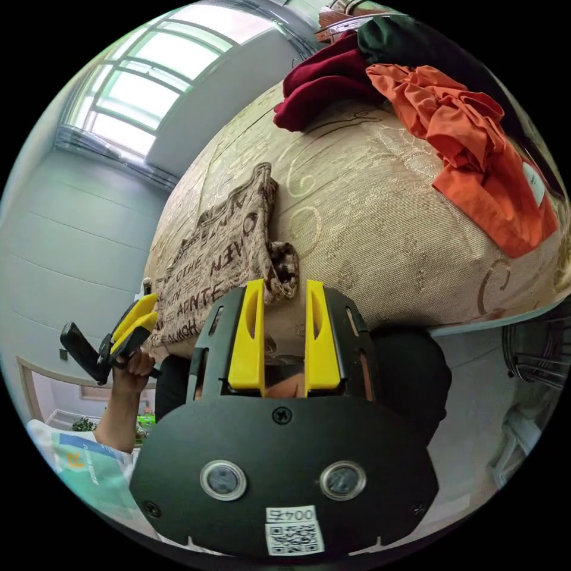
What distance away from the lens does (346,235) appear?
228 millimetres

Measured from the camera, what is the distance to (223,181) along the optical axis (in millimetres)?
613

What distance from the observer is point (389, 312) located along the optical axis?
0.191 metres

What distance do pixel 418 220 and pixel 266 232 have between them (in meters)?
0.237

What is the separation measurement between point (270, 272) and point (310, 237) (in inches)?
3.57

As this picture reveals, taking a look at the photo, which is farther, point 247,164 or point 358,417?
point 247,164

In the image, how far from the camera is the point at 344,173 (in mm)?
251

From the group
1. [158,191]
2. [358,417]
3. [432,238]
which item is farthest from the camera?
[158,191]

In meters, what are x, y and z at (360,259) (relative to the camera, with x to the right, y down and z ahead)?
(0.098, -0.044, 0.210)

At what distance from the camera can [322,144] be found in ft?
1.005

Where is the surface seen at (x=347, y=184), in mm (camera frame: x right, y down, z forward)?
(103, -186, 242)

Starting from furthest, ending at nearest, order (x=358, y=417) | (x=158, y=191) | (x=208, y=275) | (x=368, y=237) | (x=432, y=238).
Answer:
(x=158, y=191)
(x=208, y=275)
(x=368, y=237)
(x=432, y=238)
(x=358, y=417)

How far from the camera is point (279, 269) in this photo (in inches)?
10.46

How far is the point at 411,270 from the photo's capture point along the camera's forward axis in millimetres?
171

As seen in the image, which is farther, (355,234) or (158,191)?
(158,191)

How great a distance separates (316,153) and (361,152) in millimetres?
124

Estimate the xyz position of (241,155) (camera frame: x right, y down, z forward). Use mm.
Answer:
(-208, -616, 591)

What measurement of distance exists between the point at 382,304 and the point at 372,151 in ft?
0.920

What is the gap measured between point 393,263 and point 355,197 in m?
0.125

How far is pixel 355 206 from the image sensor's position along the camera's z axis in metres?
0.225

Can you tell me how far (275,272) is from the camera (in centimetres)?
25.2

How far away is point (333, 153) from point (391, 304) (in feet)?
1.072

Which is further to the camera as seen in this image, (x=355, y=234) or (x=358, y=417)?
(x=355, y=234)
